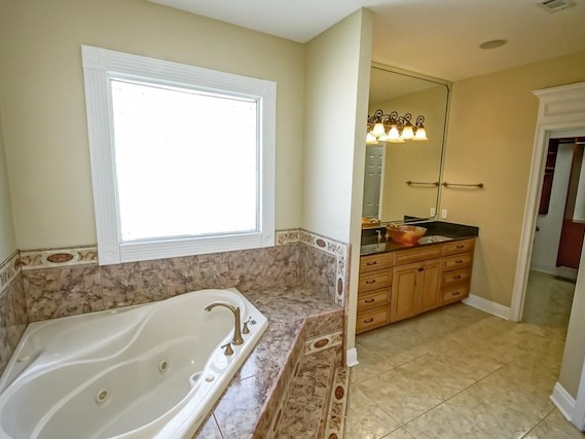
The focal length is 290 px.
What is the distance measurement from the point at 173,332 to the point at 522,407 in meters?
2.47

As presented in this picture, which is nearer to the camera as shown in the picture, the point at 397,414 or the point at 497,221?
the point at 397,414

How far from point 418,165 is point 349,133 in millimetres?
1813

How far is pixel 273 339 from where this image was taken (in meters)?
1.87

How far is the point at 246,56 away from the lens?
2.32 m

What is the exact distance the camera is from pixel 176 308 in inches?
85.9

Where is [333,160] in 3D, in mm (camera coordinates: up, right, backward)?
(460, 324, -2269)

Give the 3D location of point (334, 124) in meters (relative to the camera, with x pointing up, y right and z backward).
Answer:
(0.73, 0.33, -2.23)

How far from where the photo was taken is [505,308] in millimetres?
3121

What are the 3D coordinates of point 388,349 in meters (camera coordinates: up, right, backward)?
(-1.15, 0.85, -2.56)

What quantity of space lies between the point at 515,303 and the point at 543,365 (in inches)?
31.6

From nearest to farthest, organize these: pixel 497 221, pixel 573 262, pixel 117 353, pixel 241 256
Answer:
pixel 117 353
pixel 241 256
pixel 497 221
pixel 573 262

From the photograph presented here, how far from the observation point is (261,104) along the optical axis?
7.99ft

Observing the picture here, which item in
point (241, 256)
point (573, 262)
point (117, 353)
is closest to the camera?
point (117, 353)

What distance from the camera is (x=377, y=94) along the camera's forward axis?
306cm

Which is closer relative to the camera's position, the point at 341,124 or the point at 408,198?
the point at 341,124

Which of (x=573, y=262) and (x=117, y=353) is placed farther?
(x=573, y=262)

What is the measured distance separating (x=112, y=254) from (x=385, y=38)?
2694mm

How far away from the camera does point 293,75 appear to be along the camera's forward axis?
8.30ft

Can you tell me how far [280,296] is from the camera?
8.22ft

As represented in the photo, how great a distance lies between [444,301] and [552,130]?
1982 millimetres

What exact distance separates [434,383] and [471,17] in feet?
8.64

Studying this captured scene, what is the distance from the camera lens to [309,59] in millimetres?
2493
